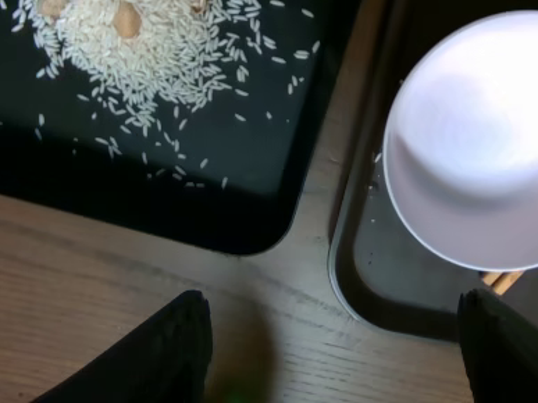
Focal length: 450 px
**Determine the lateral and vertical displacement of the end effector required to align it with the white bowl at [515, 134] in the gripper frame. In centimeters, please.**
You'd move 9.9 centimeters to the right and 2.5 centimeters down.

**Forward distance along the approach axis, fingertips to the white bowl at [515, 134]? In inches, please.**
That'd be 6.0 inches.

